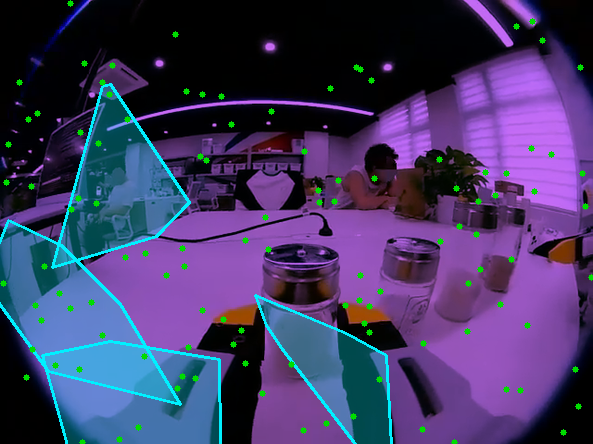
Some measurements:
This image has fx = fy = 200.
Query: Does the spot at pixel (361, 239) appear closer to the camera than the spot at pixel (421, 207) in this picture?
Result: yep
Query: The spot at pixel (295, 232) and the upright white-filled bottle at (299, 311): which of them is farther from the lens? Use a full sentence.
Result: For the spot at pixel (295, 232) versus the upright white-filled bottle at (299, 311), the deeper object is the spot at pixel (295, 232).
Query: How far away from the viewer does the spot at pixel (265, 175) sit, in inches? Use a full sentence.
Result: In camera coordinates, the spot at pixel (265, 175) has a depth of 49.9 inches.
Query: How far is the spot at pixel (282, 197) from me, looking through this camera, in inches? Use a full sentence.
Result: The spot at pixel (282, 197) lies at roughly 49.4 inches from the camera.
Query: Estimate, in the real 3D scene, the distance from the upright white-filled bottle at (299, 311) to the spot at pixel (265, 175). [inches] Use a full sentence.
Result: The 3D distance between the upright white-filled bottle at (299, 311) and the spot at pixel (265, 175) comes to 49.3 inches.
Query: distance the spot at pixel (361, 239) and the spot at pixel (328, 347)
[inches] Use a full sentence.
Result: The spot at pixel (361, 239) and the spot at pixel (328, 347) sit about 16.0 inches from each other.
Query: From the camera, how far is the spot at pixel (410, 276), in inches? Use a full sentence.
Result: Seen from the camera, the spot at pixel (410, 276) lies at a depth of 4.3 inches.
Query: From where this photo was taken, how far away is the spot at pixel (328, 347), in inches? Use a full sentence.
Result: From where the picture was taken, the spot at pixel (328, 347) is about 4.0 inches away.
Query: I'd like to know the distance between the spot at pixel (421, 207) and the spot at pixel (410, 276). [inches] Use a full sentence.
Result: Measured in 3D, the distance from the spot at pixel (421, 207) to the spot at pixel (410, 276) is 33.5 inches.
